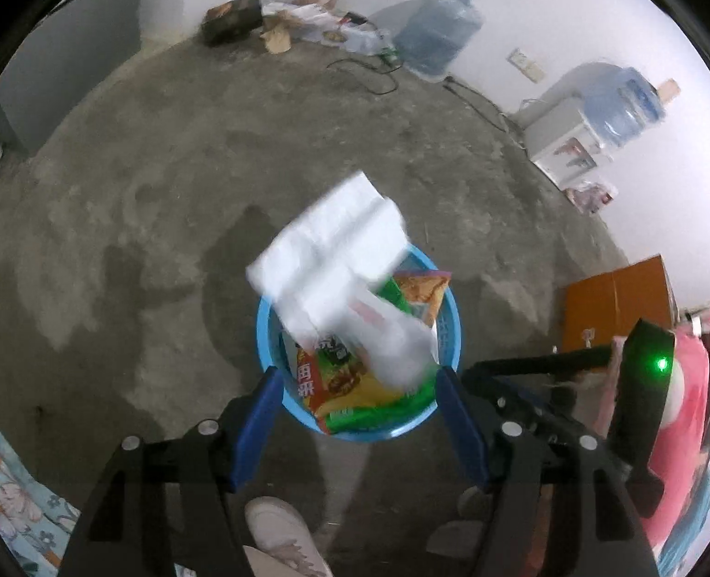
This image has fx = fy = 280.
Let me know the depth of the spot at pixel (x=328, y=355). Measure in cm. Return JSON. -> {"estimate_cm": 28.9}
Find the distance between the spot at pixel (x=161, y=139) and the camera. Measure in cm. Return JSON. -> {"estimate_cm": 48.2}
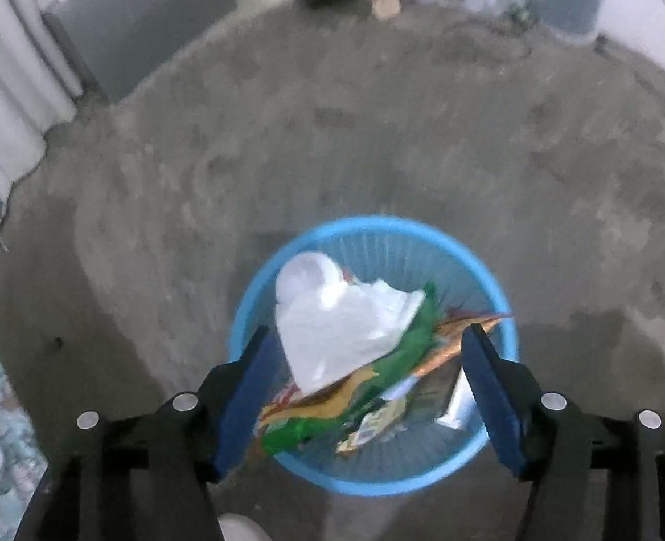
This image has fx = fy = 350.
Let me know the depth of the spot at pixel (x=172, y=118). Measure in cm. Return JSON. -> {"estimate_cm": 77.1}
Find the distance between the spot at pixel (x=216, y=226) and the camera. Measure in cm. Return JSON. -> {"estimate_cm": 63.1}
